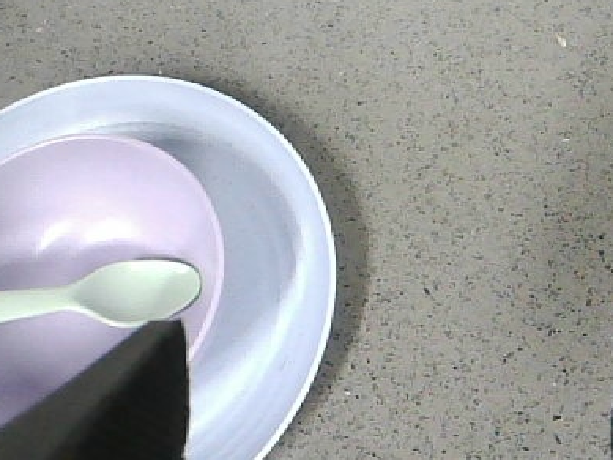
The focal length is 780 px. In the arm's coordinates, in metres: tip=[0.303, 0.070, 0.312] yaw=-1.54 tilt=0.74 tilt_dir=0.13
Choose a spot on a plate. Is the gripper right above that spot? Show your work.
Plate: pixel (256, 363)
Going straight down, the gripper lands at: (444, 448)
Gap right in the picture: about -0.086 m
Gap up in the picture: about 0.036 m
Picture right, in the arm's axes = (cos(yaw), sin(yaw)) = (cos(-1.54), sin(-1.54)) = (0.031, -1.000)
Picture up, in the arm's axes = (-sin(yaw), cos(yaw)) = (1.000, 0.031)
Move = gap right * picture right + gap up * picture up = -0.086 * (0.031, -1.000) + 0.036 * (1.000, 0.031) = (0.033, 0.087) m
Goal = tip + move = (0.303, 0.070) + (0.033, 0.087) = (0.336, 0.157) m
Length of the move = sqrt(0.033^2 + 0.087^2) = 0.093 m
Lined up (within 0.02 m)? 0.093 >= 0.02, so no
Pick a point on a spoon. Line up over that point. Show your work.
Spoon: pixel (126, 295)
Going straight down, the gripper lands at: (444, 448)
Gap right in the picture: about -0.146 m
Gap up in the picture: about 0.066 m
Picture right, in the arm's axes = (cos(yaw), sin(yaw)) = (cos(-1.54), sin(-1.54)) = (0.031, -1.000)
Picture up, in the arm's axes = (-sin(yaw), cos(yaw)) = (1.000, 0.031)
Move = gap right * picture right + gap up * picture up = -0.146 * (0.031, -1.000) + 0.066 * (1.000, 0.031) = (0.061, 0.148) m
Goal = tip + move = (0.303, 0.070) + (0.061, 0.148) = (0.364, 0.218) m
Length of the move = sqrt(0.061^2 + 0.148^2) = 0.160 m
Lined up to begin with (within 0.02 m)? 0.160 >= 0.02, so no
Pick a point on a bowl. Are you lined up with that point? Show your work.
Bowl: pixel (73, 205)
Going straight down, the gripper lands at: (444, 448)
Gap right in the picture: about -0.179 m
Gap up in the picture: about 0.111 m
Picture right, in the arm's axes = (cos(yaw), sin(yaw)) = (cos(-1.54), sin(-1.54)) = (0.031, -1.000)
Picture up, in the arm's axes = (-sin(yaw), cos(yaw)) = (1.000, 0.031)
Move = gap right * picture right + gap up * picture up = -0.179 * (0.031, -1.000) + 0.111 * (1.000, 0.031) = (0.105, 0.182) m
Goal = tip + move = (0.303, 0.070) + (0.105, 0.182) = (0.408, 0.252) m
Length of the move = sqrt(0.105^2 + 0.182^2) = 0.210 m
Lined up (within 0.02 m)? 0.210 >= 0.02, so no
